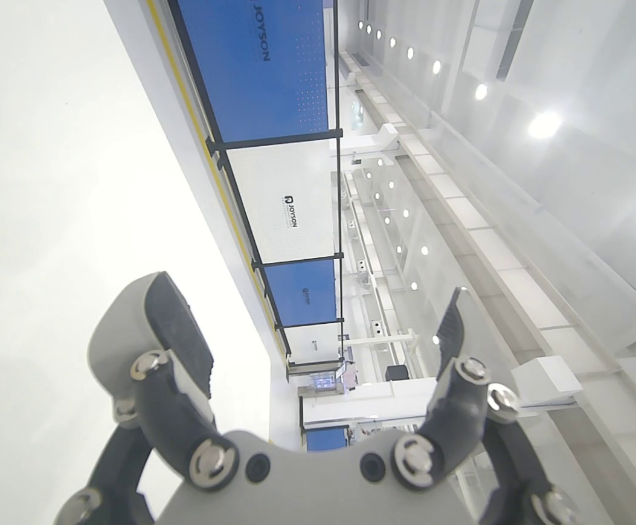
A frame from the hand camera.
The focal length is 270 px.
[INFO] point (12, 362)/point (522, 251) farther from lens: Point (522, 251).
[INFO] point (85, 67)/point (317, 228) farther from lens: Point (317, 228).
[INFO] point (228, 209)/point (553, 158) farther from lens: Point (553, 158).
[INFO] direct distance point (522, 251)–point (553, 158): 4.1 ft.
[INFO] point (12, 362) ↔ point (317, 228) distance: 6.4 ft.
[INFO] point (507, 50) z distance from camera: 11.3 ft.
